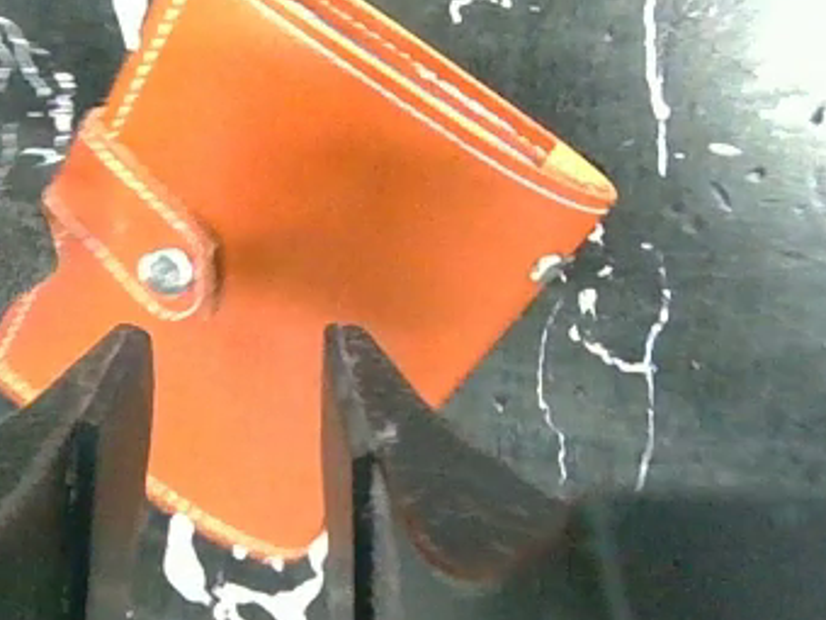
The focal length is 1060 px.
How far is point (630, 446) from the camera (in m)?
0.20
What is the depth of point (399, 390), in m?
0.11
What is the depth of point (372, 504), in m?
0.08
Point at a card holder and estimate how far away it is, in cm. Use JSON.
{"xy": [302, 188], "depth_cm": 17.8}
